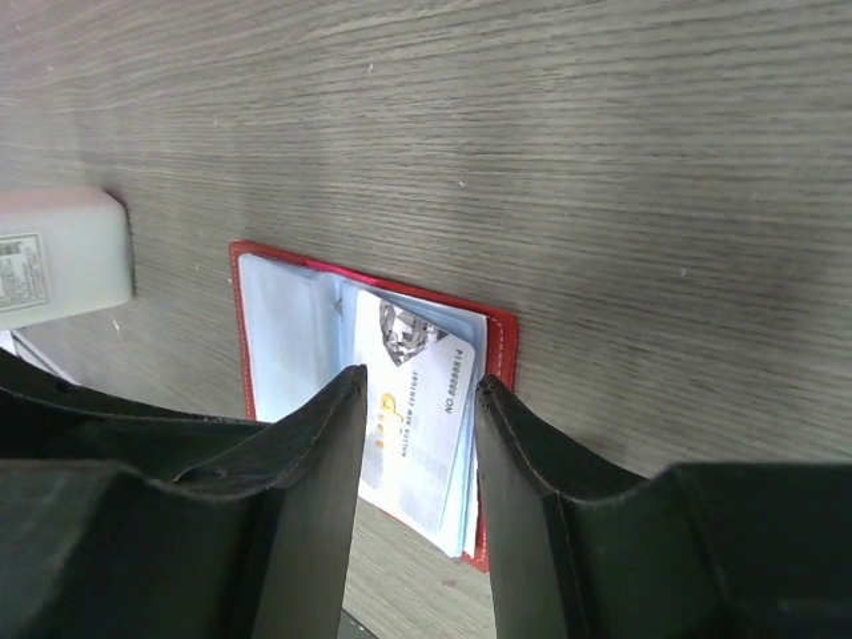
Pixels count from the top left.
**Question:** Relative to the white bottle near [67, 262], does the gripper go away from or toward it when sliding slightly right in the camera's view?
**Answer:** away from

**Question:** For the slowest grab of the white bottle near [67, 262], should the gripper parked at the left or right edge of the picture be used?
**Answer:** right

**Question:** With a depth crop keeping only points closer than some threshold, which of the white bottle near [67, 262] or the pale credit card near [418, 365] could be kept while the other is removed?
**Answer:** the pale credit card

